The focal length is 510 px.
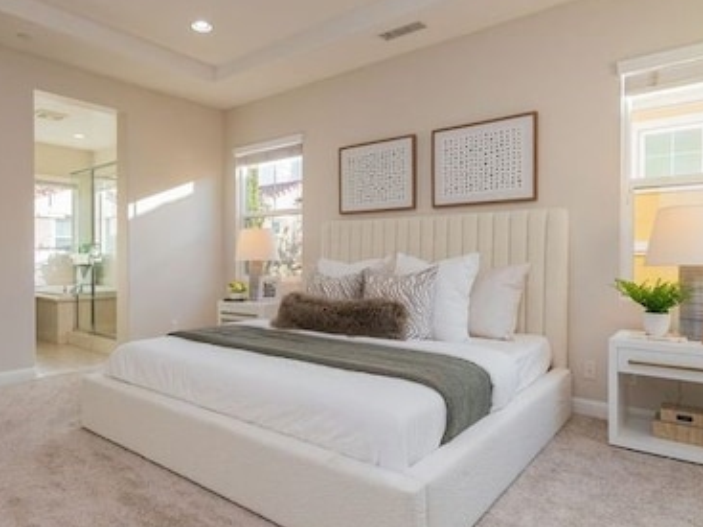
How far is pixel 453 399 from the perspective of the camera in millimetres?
2005

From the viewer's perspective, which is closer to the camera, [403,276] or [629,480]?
[629,480]

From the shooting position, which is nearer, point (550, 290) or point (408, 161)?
point (550, 290)

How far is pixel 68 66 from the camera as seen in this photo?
13.2 ft

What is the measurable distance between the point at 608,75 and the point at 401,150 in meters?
1.47

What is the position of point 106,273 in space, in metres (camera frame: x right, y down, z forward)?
(-3.14, 0.12, 6.11)

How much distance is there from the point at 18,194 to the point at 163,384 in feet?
8.04

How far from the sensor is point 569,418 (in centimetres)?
335

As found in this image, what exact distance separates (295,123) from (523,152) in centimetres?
220

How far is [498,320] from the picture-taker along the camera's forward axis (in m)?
3.23

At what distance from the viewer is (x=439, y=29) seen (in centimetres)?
371

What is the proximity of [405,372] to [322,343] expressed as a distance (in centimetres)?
75

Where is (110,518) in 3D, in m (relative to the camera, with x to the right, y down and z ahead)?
(-0.95, 1.00, 1.89)

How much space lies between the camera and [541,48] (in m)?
3.54

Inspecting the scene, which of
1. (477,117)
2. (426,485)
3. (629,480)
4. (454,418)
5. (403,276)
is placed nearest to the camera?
(426,485)

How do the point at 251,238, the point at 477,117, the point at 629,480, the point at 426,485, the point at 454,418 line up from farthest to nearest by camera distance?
the point at 251,238 > the point at 477,117 > the point at 629,480 > the point at 454,418 > the point at 426,485

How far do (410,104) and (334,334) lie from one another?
2112 mm

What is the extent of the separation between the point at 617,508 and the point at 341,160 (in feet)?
10.6

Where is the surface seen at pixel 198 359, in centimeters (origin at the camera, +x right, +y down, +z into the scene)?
(-75, 47, 239)

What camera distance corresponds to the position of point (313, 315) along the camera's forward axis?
3090 millimetres

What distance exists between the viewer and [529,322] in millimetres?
3518

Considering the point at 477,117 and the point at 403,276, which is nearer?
the point at 403,276

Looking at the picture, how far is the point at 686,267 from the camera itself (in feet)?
9.64
